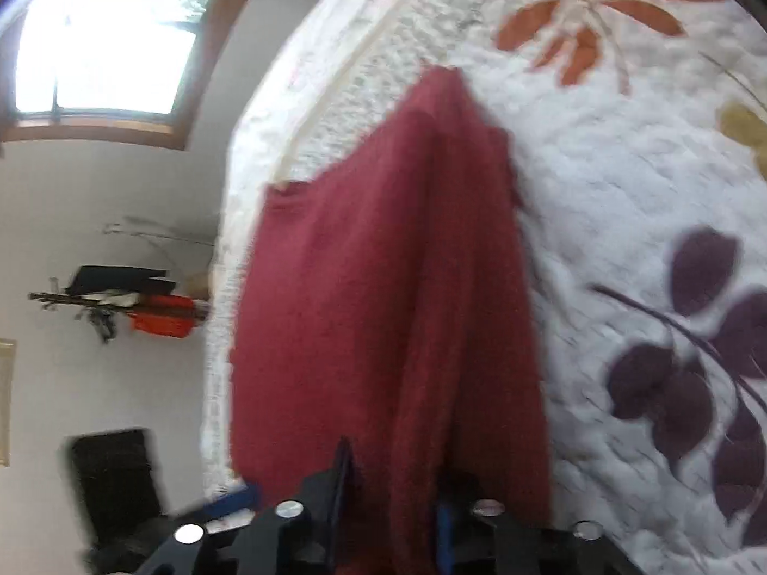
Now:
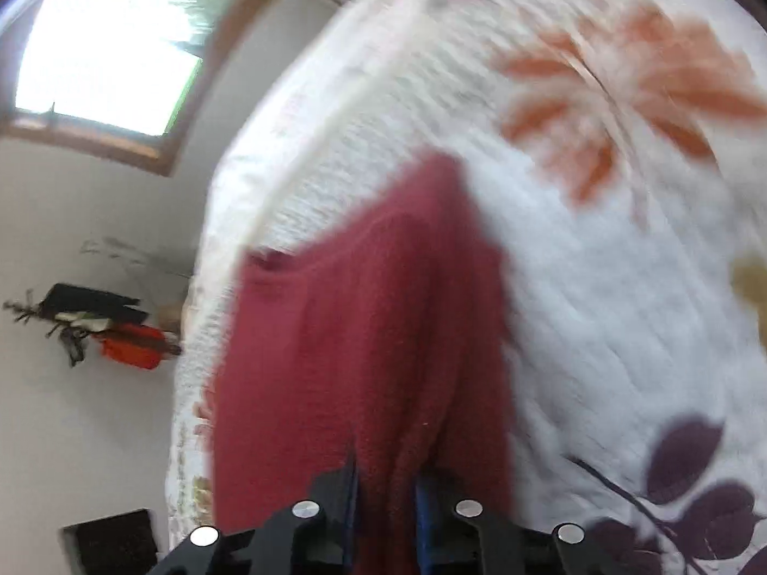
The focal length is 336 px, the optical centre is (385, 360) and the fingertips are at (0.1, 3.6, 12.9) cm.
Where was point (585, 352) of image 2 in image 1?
[589, 190]
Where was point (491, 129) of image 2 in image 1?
[489, 44]
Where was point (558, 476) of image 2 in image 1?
[578, 312]
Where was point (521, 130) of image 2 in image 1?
[517, 40]
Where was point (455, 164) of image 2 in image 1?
[458, 75]
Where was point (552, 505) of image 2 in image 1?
[575, 344]
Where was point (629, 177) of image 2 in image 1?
[614, 60]
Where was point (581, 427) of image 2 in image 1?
[594, 252]
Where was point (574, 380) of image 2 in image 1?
[581, 213]
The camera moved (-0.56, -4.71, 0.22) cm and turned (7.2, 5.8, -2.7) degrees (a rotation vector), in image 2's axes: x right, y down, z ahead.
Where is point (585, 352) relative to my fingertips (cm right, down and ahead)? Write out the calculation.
In image 1: (589, 190)
Lens distortion: too large to triangulate
Depth by eye ≈ 12.4 cm
Right of the camera ≈ 8.4 cm
Down from the camera ≈ -0.4 cm
From the fingertips = (right, down, depth) - fingertips = (8.4, -0.4, 12.4) - (0.1, 3.6, 12.9) = (8.3, -4.0, -0.5) cm
Would the fingertips close on that exact spot? no
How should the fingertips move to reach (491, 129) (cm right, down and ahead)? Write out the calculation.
In image 1: (489, 44)
Lens distortion: too large to triangulate
Depth by eye ≈ 19.2 cm
Right of the camera ≈ 7.7 cm
Down from the camera ≈ -16.8 cm
From the fingertips = (right, down, depth) - fingertips = (7.7, -16.8, 19.2) - (0.1, 3.6, 12.9) = (7.6, -20.4, 6.3) cm
Would the fingertips close on that exact spot? no
